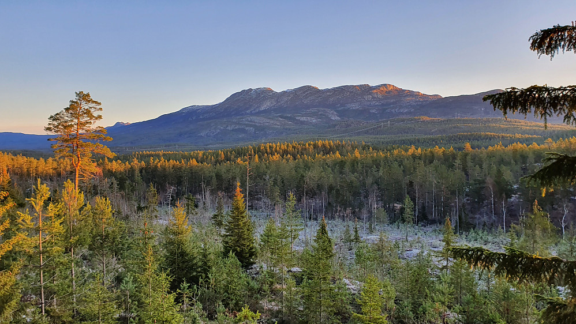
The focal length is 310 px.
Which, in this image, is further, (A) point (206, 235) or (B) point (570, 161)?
(A) point (206, 235)

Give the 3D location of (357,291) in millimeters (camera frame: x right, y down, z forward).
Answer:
(4898, 9126, 21766)

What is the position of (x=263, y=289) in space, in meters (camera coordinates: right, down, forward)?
(-1.69, 8.80, 21.27)

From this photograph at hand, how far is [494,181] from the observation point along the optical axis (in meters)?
56.1

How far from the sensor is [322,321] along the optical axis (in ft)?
55.2

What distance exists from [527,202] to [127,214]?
66091 mm

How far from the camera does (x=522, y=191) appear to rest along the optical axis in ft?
178

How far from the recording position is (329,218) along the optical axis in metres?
68.9

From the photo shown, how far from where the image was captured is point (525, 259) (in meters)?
4.83

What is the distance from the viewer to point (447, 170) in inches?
2552

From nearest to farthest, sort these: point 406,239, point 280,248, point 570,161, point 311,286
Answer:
point 570,161 → point 311,286 → point 280,248 → point 406,239

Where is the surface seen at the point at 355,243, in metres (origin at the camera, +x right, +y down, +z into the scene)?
(9.57, 11.63, 44.00)

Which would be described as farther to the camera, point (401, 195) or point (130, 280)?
point (401, 195)

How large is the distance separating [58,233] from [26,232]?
96.2 inches

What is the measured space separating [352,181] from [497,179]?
90.3 ft

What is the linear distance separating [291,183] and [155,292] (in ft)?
198

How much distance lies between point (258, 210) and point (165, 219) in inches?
1008

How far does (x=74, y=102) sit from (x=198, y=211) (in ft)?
140

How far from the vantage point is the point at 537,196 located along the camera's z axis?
168 ft

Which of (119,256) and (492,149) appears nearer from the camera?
(119,256)

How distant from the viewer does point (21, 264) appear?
11.2 metres

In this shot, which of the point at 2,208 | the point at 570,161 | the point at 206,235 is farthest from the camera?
the point at 206,235

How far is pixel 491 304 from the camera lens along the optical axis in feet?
59.7
